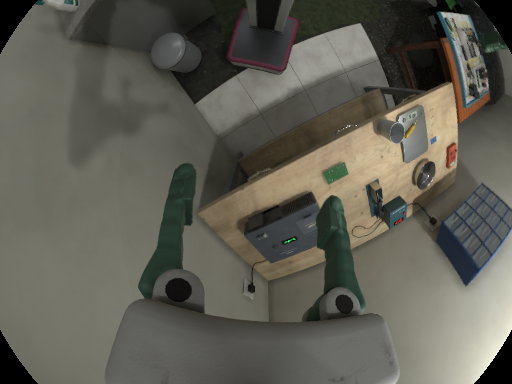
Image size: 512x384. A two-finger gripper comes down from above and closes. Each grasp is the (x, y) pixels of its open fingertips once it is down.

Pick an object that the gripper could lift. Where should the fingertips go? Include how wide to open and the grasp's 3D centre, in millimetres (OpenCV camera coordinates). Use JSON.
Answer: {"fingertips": [[338, 158], [347, 176]], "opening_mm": 87, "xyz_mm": [321, -89, 584]}

